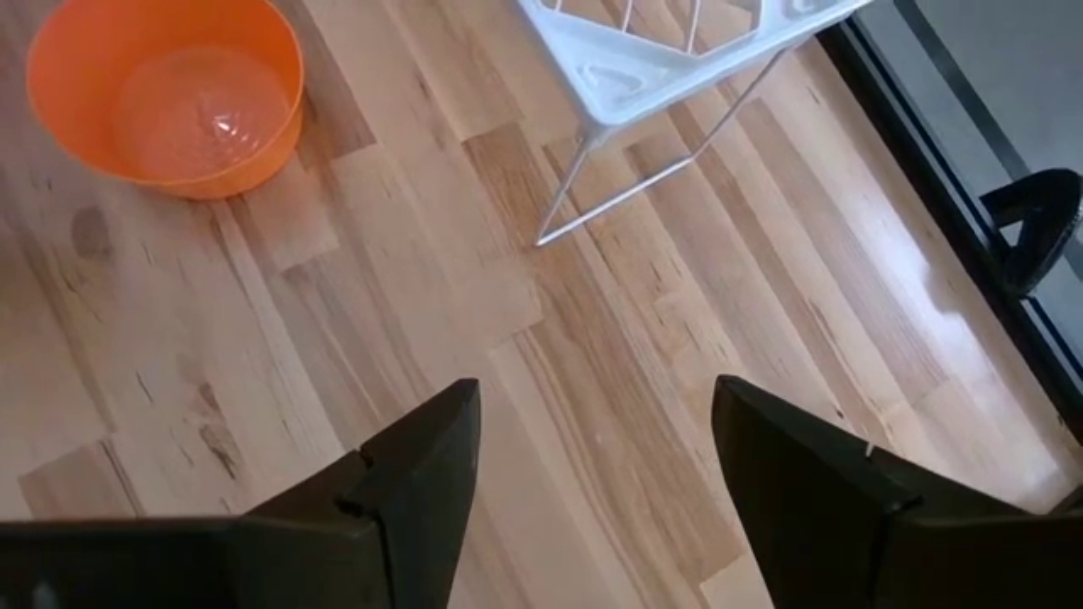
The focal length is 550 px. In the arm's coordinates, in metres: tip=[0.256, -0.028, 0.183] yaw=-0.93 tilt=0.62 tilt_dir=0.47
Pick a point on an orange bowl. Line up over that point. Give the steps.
Orange bowl: at (166, 78)
Going straight down, the gripper lands at: (529, 429)
Error right in the picture ~ -0.207 m
Error up in the picture ~ 0.188 m
Picture right, in the arm's axes = (cos(yaw), sin(yaw)) = (cos(-0.93), sin(-0.93)) = (0.598, -0.802)
Picture up, in the arm's axes = (-sin(yaw), cos(yaw)) = (0.802, 0.598)
Move = error right * picture right + error up * picture up = -0.207 * (0.598, -0.802) + 0.188 * (0.802, 0.598) = (0.027, 0.278) m
Target = tip + move = (0.256, -0.028) + (0.027, 0.278) = (0.283, 0.250) m
Distance to move = sqrt(0.027**2 + 0.278**2) = 0.279 m
Lined up already (within 0.02 m)? 0.279 >= 0.02, so no
